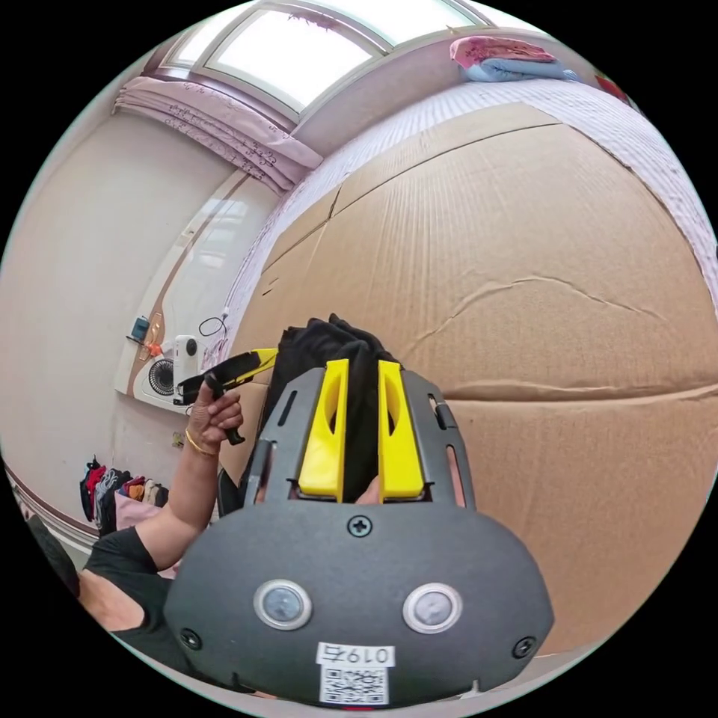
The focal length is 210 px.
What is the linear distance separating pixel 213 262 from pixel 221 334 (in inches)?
33.68

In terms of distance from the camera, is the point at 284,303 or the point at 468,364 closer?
the point at 468,364

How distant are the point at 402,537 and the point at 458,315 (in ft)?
0.860

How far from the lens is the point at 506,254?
0.725 ft

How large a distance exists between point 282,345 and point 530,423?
48.7 cm

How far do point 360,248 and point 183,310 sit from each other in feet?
6.048

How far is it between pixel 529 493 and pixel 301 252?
3.183 feet

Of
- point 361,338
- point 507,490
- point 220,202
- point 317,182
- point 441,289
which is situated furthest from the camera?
point 220,202

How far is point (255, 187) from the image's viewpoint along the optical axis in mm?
1830

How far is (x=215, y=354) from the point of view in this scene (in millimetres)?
1365

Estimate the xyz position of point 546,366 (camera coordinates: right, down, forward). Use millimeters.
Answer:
(190, 3, 162)

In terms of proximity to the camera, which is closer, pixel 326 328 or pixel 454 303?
pixel 454 303

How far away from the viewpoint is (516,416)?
6.74 inches

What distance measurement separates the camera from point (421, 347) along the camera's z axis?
0.274m

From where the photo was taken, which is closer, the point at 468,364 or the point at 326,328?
the point at 468,364

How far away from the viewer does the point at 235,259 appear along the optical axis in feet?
5.756

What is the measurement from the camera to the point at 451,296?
0.870 ft

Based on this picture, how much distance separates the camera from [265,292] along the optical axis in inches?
37.32

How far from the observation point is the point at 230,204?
1.669m

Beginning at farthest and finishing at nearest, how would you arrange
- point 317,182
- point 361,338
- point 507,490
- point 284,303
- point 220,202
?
point 220,202 > point 317,182 > point 284,303 > point 361,338 > point 507,490

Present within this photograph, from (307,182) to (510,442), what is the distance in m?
2.399

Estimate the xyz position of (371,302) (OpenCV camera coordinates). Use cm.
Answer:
(2.3, -11.3, 37.6)

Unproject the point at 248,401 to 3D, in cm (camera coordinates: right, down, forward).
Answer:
(-36.8, 12.5, 63.8)
